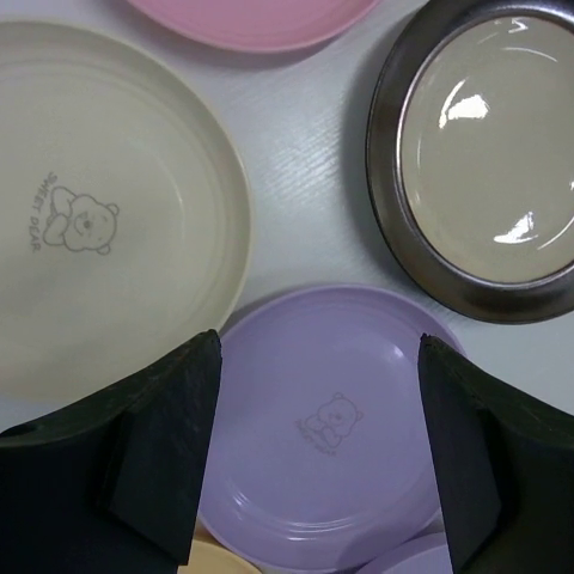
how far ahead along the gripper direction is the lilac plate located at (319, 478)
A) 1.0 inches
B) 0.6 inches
A
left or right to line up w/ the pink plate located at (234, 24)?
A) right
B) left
B
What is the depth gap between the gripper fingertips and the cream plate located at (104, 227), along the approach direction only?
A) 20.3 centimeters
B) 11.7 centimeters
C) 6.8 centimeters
B
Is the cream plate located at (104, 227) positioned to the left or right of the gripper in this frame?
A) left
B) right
A
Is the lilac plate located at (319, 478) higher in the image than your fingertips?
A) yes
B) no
B
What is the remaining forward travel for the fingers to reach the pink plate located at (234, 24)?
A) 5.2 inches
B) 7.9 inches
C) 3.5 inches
B
